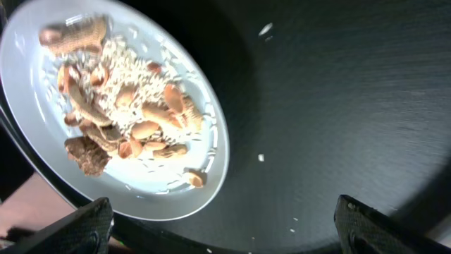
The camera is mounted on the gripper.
Q: If the robot turns its camera a little to the right, does the round black tray @ x=332, y=85 move toward the middle of the view?
A: Yes
Q: Nudging the round black tray @ x=332, y=85 so it sits further from the image's vertical centre line means moving it which way, left or right?
A: Right
